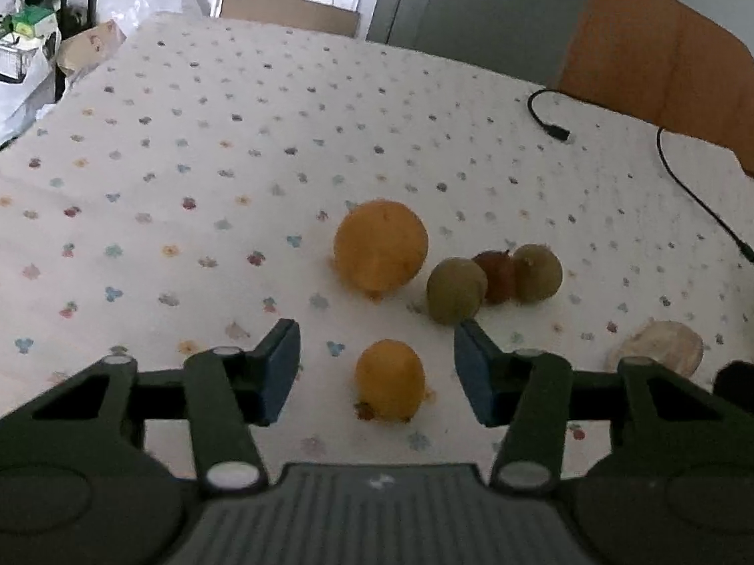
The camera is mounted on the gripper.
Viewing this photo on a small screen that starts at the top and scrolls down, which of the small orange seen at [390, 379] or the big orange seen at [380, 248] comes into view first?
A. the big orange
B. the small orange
A
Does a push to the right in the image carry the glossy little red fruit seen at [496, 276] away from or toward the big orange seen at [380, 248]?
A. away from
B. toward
A
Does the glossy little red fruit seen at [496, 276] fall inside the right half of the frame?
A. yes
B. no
A
